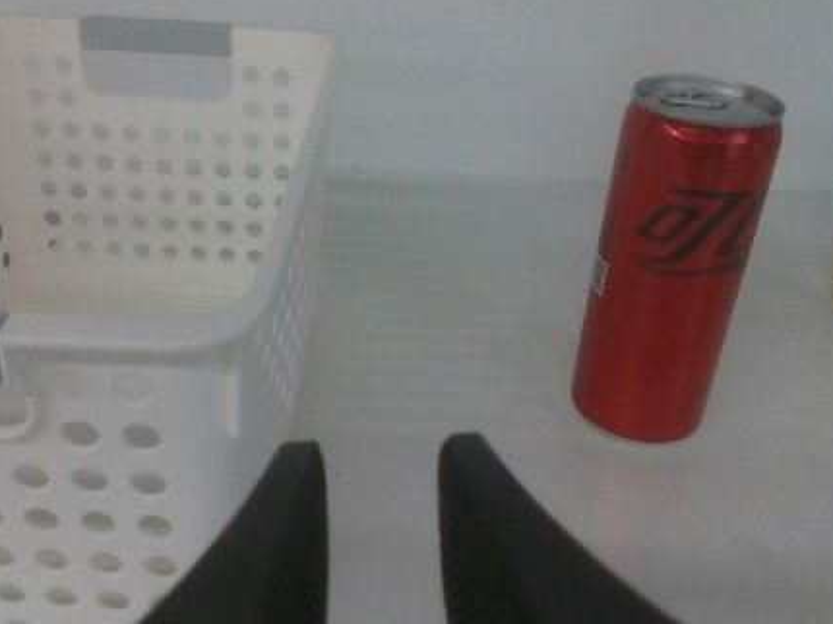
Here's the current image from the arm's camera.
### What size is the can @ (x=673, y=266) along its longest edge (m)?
I'd guess 0.149m.

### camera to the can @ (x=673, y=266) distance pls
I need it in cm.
Roughly 32.6cm.

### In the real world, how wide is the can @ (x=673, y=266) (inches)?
That'd be about 2.2in.

